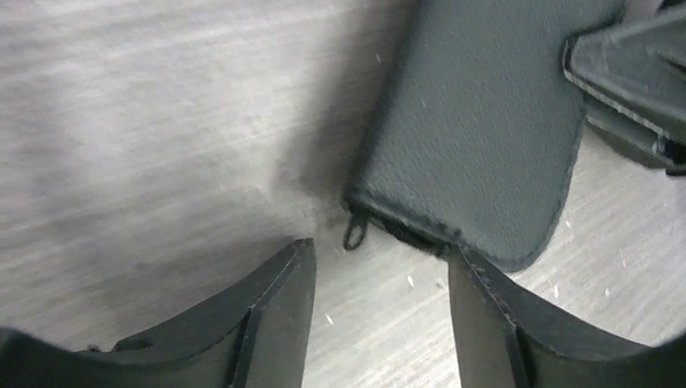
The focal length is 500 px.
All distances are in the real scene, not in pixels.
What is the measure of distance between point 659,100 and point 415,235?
0.363 ft

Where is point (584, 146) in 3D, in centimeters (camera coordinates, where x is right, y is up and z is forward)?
(11.8, 2.3, 23.4)

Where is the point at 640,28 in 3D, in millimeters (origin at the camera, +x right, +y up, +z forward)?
(111, 62, 176)

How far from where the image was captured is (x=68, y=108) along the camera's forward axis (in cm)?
11.8

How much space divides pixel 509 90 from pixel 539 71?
0.053 ft

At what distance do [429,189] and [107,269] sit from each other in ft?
0.30

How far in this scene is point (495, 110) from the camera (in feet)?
0.54

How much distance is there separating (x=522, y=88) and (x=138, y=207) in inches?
4.97

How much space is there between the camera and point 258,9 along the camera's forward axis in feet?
0.46

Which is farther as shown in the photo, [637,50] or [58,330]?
[637,50]

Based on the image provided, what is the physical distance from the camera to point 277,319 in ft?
0.34

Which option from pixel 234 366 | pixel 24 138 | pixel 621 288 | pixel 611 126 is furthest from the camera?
pixel 621 288

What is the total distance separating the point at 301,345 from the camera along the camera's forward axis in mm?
134

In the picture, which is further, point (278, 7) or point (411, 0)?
point (411, 0)

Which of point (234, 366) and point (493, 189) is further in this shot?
point (493, 189)

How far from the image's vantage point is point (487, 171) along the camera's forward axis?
0.16 m

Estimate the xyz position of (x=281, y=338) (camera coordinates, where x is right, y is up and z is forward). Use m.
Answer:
(-0.013, -0.031, 0.108)

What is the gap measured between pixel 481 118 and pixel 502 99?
0.01 metres

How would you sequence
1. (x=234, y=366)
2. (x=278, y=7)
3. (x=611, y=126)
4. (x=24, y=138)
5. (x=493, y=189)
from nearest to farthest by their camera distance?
(x=234, y=366) < (x=24, y=138) < (x=278, y=7) < (x=493, y=189) < (x=611, y=126)

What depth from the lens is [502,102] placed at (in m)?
0.17

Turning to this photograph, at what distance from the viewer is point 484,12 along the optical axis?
161 millimetres

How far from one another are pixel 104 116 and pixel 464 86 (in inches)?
4.04

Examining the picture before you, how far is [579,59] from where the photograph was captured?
6.79 inches
